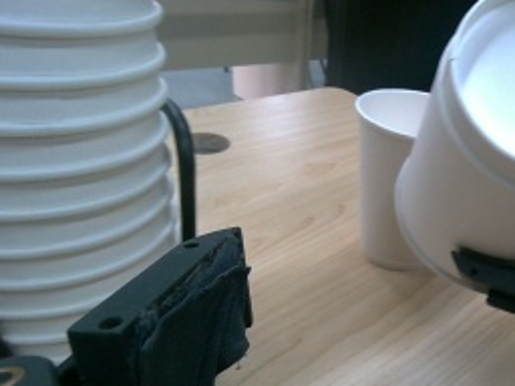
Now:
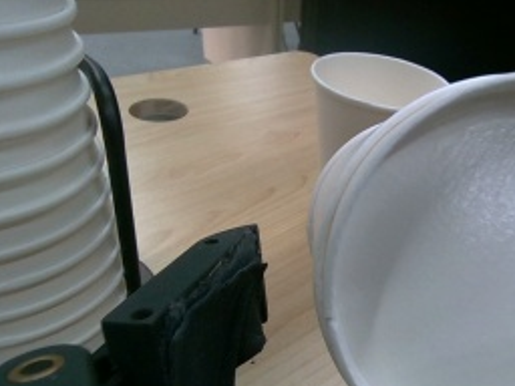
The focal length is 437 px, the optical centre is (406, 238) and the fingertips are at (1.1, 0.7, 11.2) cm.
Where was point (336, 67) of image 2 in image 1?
[378, 102]
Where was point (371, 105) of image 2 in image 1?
[410, 137]
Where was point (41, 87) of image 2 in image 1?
[133, 126]
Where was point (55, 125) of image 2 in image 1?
[141, 159]
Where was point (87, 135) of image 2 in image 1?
[162, 169]
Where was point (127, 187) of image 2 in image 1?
[193, 216]
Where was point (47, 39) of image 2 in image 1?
[141, 83]
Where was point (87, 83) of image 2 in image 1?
[167, 121]
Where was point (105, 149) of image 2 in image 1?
[178, 181]
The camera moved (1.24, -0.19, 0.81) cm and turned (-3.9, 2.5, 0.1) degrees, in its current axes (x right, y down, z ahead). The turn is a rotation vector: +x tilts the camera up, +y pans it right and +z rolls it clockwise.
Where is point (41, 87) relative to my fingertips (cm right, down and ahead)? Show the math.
Same point in image 1: (133, 126)
Lens distortion: small
Corrected for the turn = (133, 126) rotated by (3.9, -2.5, -0.1) degrees = (99, 90)
Parallax in x = 99 - 41 = 58 px
Pixels from centre = 99 - 406 = -307 px
Depth = (focal length * move right - pixels from centre * move ahead) / parallax = (437 * 1.24 - (-307) * 0.81) / 58 = (541.88 - (-248.67)) / 58 = 790.55 / 58 = 13.6 cm
Right of the camera ≈ -11.5 cm
Down from the camera ≈ -4.8 cm
From the fingertips = (right, down, depth) - fingertips = (-11.5, -4.8, 13.6) - (1.1, 0.7, 11.2) = (-12.6, -5.5, 2.4) cm
Between the fingers? no
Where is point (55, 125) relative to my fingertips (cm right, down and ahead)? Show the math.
Same point in image 1: (141, 159)
Lens distortion: small
Corrected for the turn = (141, 159) rotated by (3.9, -2.5, -0.1) degrees = (110, 126)
Parallax in x = 110 - 55 = 55 px
Pixels from centre = 110 - 406 = -296 px
Depth = (focal length * move right - pixels from centre * move ahead) / parallax = (437 * 1.24 - (-296) * 0.81) / 55 = (541.88 - (-239.76)) / 55 = 781.64 / 55 = 14.2 cm
Right of the camera = (x - centre x) * depth / focal length = (55 - 406) * 14.2 / 437 = -11.4 cm
Down from the camera = (y - centre y) * depth / focal length = (125 - 238) * 14.2 / 437 = -3.7 cm
From the fingertips = (right, down, depth) - fingertips = (-11.4, -3.7, 14.2) - (1.1, 0.7, 11.2) = (-12.5, -4.4, 3.0) cm
Between the fingers? no
